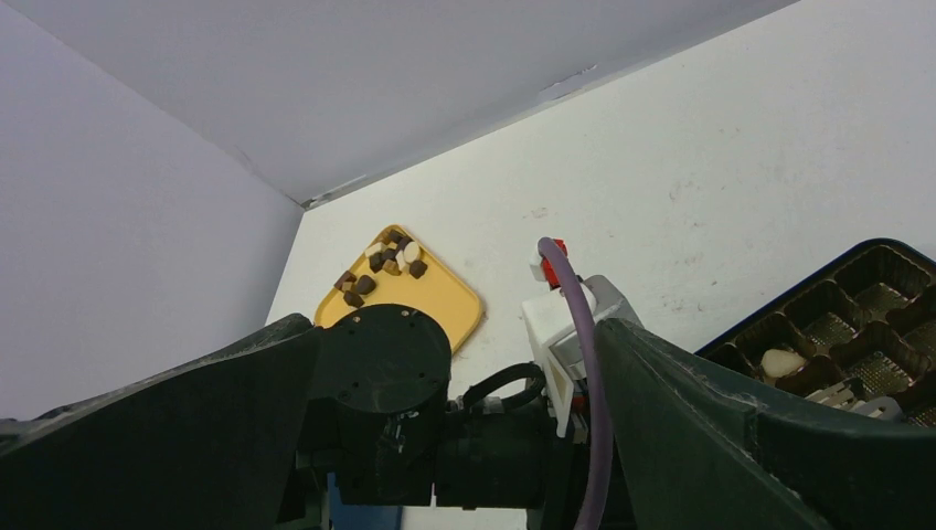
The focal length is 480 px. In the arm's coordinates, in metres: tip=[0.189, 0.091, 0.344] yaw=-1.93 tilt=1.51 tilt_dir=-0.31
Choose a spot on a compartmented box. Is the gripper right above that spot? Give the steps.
Compartmented box: pixel (852, 319)
Where the gripper would land: (707, 493)
Error right in the picture ≈ 0.142 m
Error up in the picture ≈ 0.109 m
Picture right, in the arm's axes = (cos(yaw), sin(yaw)) = (cos(-1.93), sin(-1.93)) = (-0.352, -0.936)
Picture up, in the arm's axes = (-sin(yaw), cos(yaw)) = (0.936, -0.352)
Move = error right × picture right + error up × picture up = 0.142 × (-0.352, -0.936) + 0.109 × (0.936, -0.352) = (0.052, -0.171) m
Target = tip + move = (0.189, 0.091) + (0.052, -0.171) = (0.241, -0.080) m
Distance to move = √(0.052² + (-0.171)²) = 0.179 m
Lined up (within 0.02 m)? 0.179 ≥ 0.02, so no
